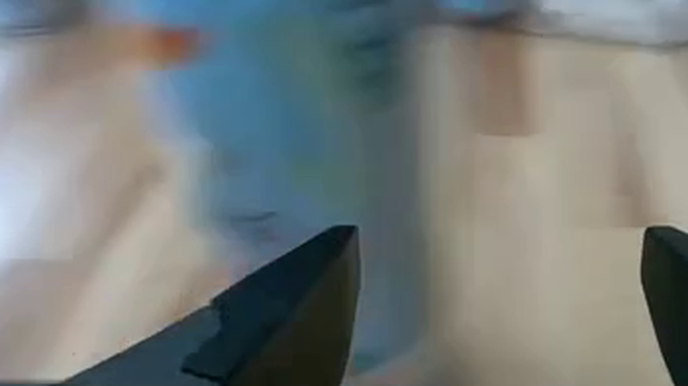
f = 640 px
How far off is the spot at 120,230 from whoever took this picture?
~28.1 cm
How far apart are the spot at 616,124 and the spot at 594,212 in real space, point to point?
~6.9 cm
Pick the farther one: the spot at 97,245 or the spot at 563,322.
the spot at 97,245
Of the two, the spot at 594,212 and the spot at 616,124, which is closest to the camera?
the spot at 594,212
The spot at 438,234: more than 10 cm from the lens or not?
yes
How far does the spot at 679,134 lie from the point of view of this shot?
~29.1 cm
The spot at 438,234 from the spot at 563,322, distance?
~6.3 cm
